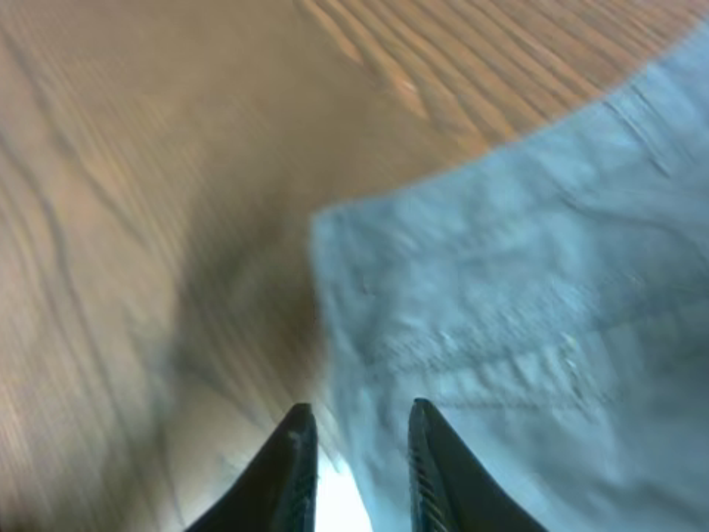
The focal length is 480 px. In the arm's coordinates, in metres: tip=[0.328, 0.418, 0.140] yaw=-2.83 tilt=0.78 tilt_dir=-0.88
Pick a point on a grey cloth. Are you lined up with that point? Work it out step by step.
Grey cloth: pixel (581, 290)
Spot straight below the gripper: (465, 418)
Gap right in the picture ≈ 0.057 m
Gap up in the picture ≈ 0.057 m
Picture right, in the arm's axes = (cos(yaw), sin(yaw)) = (cos(-2.83), sin(-2.83)) = (-0.952, -0.307)
Picture up, in the arm's axes = (-sin(yaw), cos(yaw)) = (0.307, -0.952)
Move = gap right * picture right + gap up * picture up = 0.057 * (-0.952, -0.307) + 0.057 * (0.307, -0.952) = (-0.037, -0.072) m
Goal = tip + move = (0.328, 0.418) + (-0.037, -0.072) = (0.291, 0.346) m
Distance to move = sqrt((-0.037)^2 + (-0.072)^2) = 0.081 m
Lined up (within 0.02 m)? 0.081 >= 0.02, so no
